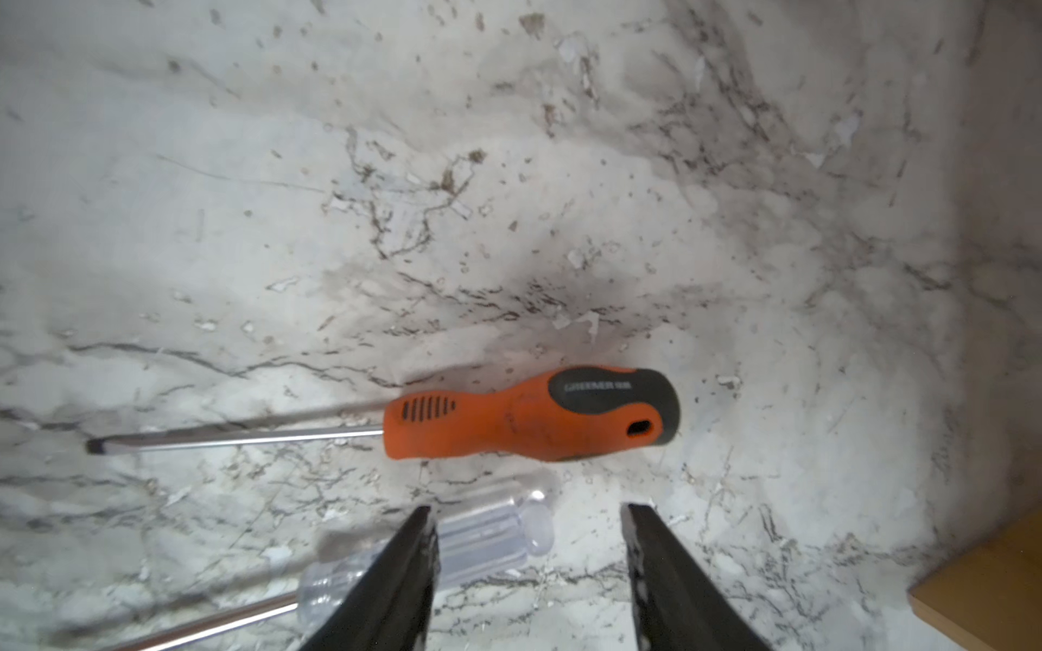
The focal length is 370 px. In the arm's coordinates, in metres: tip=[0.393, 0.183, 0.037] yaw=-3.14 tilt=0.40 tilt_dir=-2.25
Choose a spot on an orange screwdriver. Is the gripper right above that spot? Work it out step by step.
Orange screwdriver: at (508, 413)
Spot straight below the gripper: (503, 475)
Gap right in the picture ≈ -0.002 m
Gap up in the picture ≈ 0.027 m
Picture right, in the arm's axes = (cos(yaw), sin(yaw)) = (cos(-3.14), sin(-3.14)) = (-1.000, -0.002)
Picture up, in the arm's axes = (-sin(yaw), cos(yaw)) = (0.002, -1.000)
Move = gap right × picture right + gap up × picture up = -0.002 × (-1.000, -0.002) + 0.027 × (0.002, -1.000) = (0.002, -0.027) m
Target = tip + move = (0.393, 0.183) + (0.002, -0.027) = (0.395, 0.156) m
Length of the move = √(0.002² + (-0.027)²) = 0.027 m
Lined up (within 0.02 m)? 0.027 ≥ 0.02, so no
